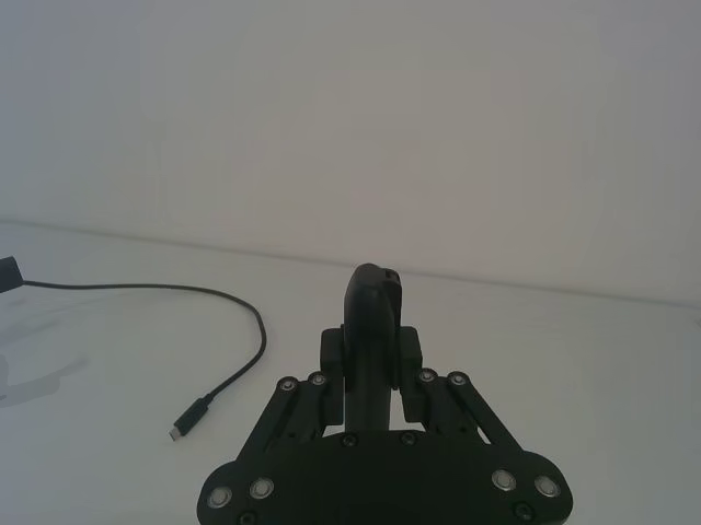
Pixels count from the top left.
Input: What's the z-distance of the point at column 648, row 427 from the camera?
Output: That's 317 millimetres.
Input: Need depth of the point at column 485, row 422 from the camera.
Output: Looks like 130 millimetres.
Input: Of the two, the point at column 604, row 107 and the point at column 233, row 222, which is closest to the camera?
Output: The point at column 604, row 107 is closer.
Input: what depth is the point at column 96, row 203 at
Output: That's 660 millimetres.
Input: How far into the scene is the point at column 431, row 270, counting from the camera?
Output: About 577 millimetres.
Input: Work out how far the point at column 526, row 203 is from the camera's viewpoint.
Output: It's about 512 millimetres away.
